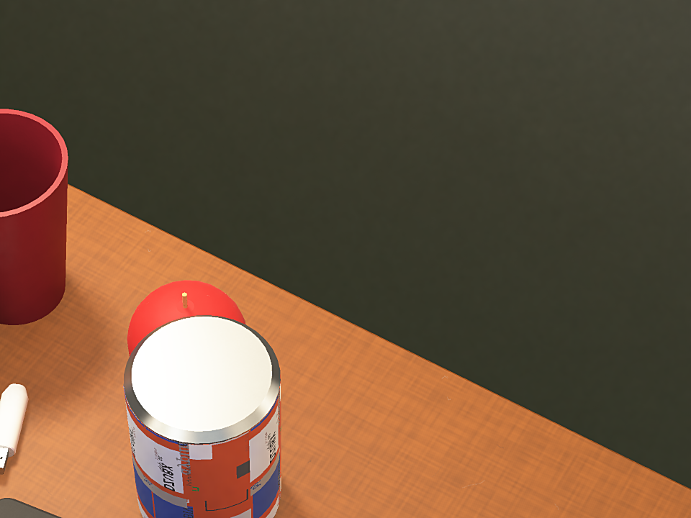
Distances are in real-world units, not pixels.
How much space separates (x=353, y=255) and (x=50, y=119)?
1.080 ft

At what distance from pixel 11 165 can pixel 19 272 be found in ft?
0.210

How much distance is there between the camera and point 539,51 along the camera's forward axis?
127.0 centimetres

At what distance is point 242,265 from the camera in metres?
1.672

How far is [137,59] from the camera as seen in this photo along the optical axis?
5.033ft

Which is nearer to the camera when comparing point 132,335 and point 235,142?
point 132,335

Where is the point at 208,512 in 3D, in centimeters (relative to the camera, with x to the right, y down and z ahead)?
(-6.7, 12.3, 86.8)

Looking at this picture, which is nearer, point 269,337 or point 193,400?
point 193,400

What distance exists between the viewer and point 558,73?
1.275 meters

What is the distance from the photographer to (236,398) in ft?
2.728

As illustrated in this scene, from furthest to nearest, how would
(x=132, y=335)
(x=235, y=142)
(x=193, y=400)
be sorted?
(x=235, y=142) > (x=132, y=335) > (x=193, y=400)

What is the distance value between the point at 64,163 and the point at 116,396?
13.1 cm

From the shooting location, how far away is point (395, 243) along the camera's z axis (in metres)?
1.520

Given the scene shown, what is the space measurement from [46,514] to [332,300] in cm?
74.8

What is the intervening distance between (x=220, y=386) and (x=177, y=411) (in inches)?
0.94

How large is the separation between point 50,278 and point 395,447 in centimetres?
20.8

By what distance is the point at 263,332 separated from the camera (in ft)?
3.257

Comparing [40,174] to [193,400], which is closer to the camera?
[193,400]

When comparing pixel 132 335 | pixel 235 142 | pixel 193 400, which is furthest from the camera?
pixel 235 142

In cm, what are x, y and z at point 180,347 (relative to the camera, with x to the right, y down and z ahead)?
(-7.8, 4.2, 84.9)

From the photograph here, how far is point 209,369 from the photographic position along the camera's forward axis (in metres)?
0.842

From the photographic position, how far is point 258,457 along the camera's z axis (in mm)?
851

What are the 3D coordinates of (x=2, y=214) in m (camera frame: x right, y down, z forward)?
(-0.173, -0.022, 0.904)
